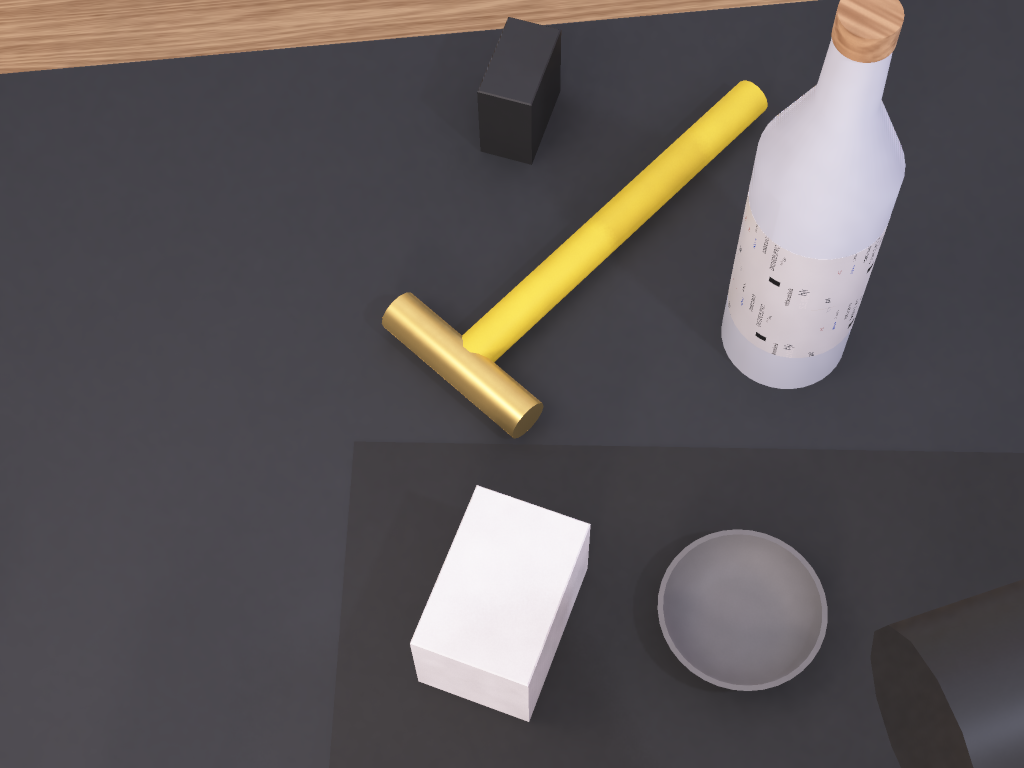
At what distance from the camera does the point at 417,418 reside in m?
0.987

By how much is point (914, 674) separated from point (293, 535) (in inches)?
19.47

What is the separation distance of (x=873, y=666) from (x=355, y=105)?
2.088 feet

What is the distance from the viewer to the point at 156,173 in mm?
1070

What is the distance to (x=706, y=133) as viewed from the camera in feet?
3.432

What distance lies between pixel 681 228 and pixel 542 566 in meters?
0.279

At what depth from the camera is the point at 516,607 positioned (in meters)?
0.859

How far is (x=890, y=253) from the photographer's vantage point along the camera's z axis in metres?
1.034

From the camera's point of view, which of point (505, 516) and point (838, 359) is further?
point (838, 359)

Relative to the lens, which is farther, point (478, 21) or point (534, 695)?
point (478, 21)

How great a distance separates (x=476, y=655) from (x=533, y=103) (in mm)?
358

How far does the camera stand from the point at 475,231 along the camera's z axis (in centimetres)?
104.6

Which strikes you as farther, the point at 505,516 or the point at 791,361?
the point at 791,361

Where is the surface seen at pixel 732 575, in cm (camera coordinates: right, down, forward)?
(12.5, 10.9, 93.2)

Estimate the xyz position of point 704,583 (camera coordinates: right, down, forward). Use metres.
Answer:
(0.109, 0.113, 0.930)

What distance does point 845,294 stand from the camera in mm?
899

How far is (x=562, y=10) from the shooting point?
6.299 feet

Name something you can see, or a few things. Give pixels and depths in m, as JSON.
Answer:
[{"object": "bottle", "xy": [817, 209], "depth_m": 0.823}, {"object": "bowl", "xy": [742, 610], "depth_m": 0.923}]
